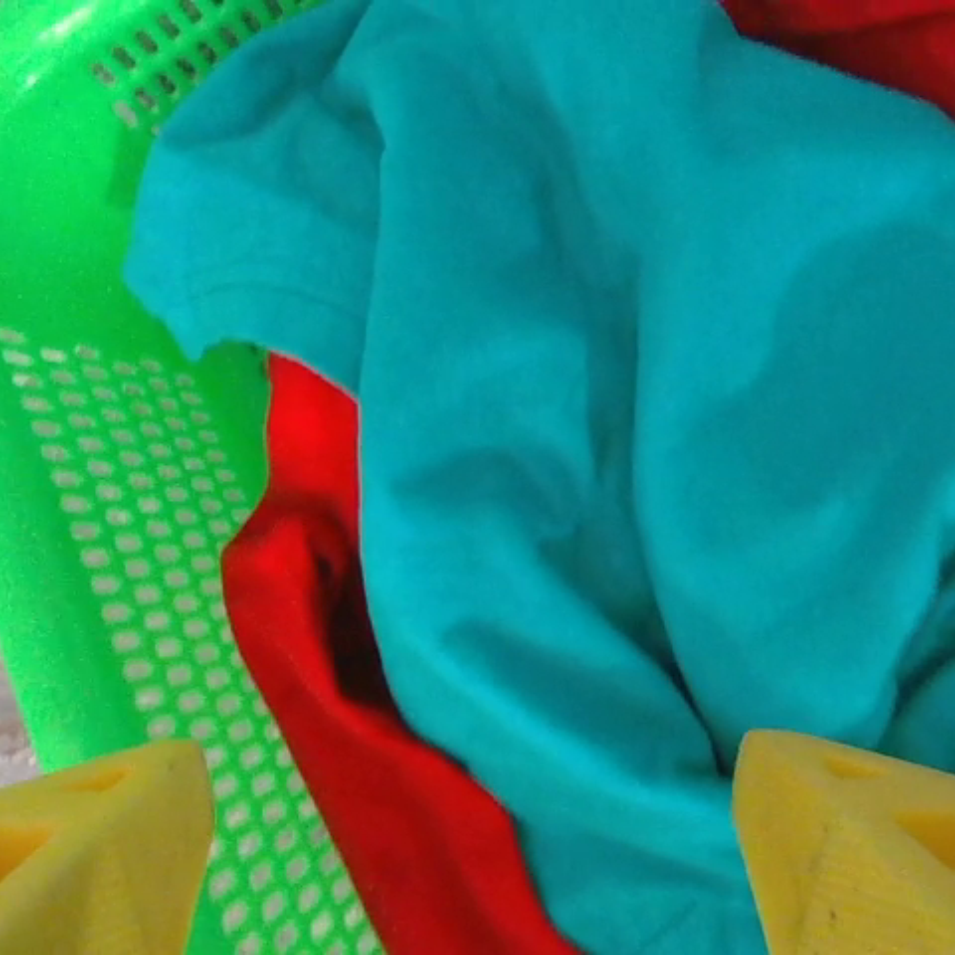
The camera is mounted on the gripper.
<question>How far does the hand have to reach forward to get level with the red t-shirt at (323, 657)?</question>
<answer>0.080 m.</answer>
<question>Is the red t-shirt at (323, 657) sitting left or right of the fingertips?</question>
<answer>Left.</answer>
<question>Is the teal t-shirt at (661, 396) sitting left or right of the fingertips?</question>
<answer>Right.</answer>
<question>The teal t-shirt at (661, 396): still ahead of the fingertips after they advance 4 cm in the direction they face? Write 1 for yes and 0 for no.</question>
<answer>1</answer>
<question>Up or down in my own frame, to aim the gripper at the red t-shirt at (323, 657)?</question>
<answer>Down.</answer>
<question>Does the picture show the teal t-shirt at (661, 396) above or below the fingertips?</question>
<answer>Above.</answer>
